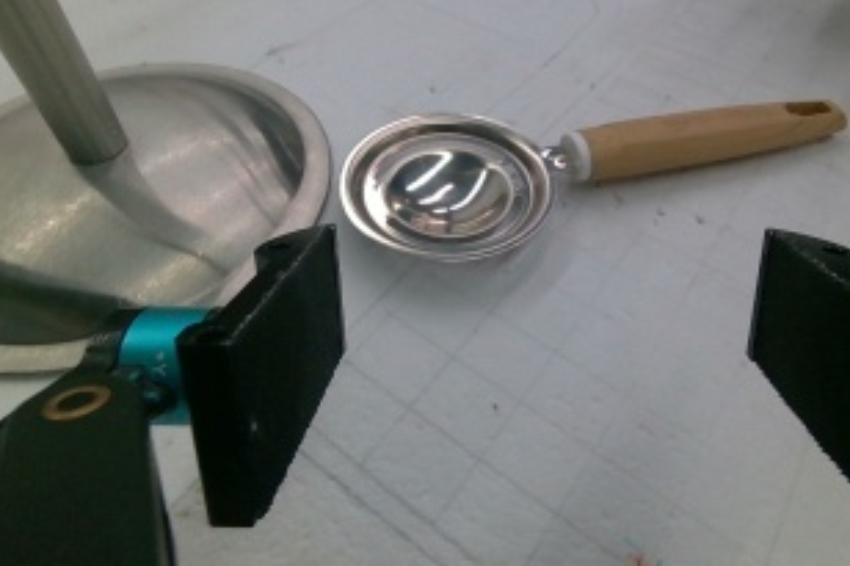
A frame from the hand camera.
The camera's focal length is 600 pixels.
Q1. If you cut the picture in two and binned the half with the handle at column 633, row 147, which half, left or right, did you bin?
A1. right

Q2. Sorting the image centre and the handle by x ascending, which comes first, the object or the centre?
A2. the centre

